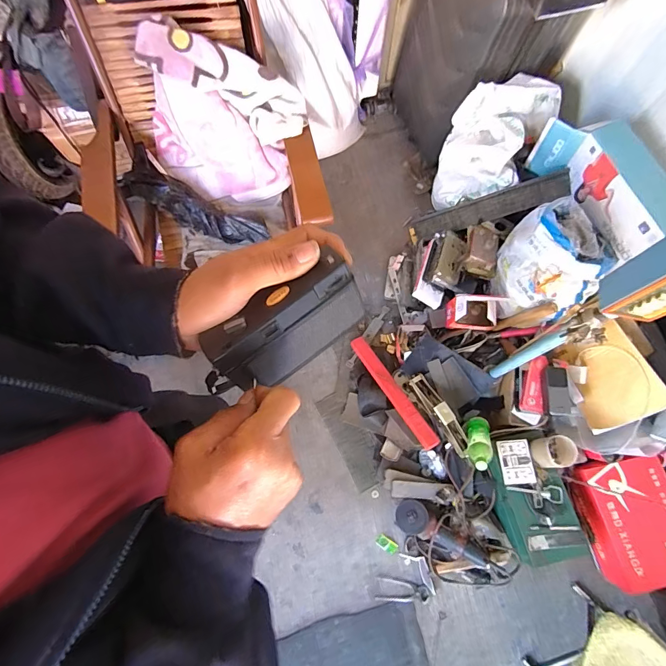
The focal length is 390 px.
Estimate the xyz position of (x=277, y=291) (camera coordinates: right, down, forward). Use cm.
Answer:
(-4.0, -3.0, 28.5)

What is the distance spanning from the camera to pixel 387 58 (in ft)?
4.72

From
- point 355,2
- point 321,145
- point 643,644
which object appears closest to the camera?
point 643,644

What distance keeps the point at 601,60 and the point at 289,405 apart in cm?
138.6

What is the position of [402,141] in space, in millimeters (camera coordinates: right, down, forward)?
(268, -737, 1535)

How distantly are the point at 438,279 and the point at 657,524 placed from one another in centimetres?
88.3

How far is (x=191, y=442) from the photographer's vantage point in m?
0.26

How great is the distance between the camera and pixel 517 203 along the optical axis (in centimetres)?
119.1

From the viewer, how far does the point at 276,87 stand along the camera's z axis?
97.4cm

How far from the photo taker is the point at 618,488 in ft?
3.54

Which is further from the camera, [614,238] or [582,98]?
[582,98]

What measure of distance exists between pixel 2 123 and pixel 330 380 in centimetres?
116.9

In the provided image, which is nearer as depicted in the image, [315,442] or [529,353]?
[529,353]

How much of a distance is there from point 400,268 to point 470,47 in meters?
0.64

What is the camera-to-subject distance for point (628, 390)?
3.414ft

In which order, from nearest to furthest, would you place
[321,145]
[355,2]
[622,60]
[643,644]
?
[643,644]
[622,60]
[355,2]
[321,145]

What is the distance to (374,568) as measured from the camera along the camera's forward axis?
1167 mm

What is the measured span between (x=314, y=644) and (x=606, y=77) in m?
1.76

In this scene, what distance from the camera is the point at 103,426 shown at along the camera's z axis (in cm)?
30.3

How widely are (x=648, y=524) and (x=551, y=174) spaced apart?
989 millimetres

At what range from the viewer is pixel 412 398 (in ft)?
4.11

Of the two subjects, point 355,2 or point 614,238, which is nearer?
point 614,238

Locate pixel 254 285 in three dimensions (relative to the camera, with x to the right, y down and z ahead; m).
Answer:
(-0.054, -0.033, 0.270)
